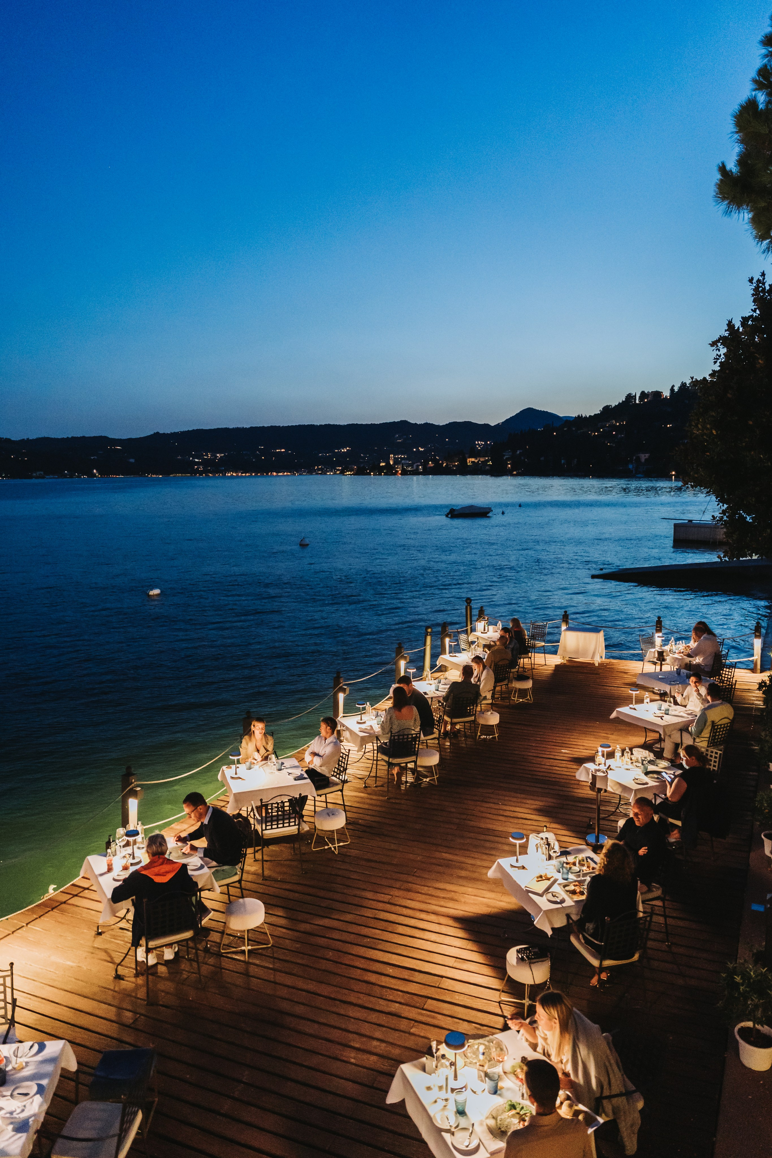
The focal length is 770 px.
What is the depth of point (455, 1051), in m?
4.08
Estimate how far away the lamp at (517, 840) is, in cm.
702.5
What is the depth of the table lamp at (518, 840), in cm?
702.5
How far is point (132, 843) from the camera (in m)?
6.47
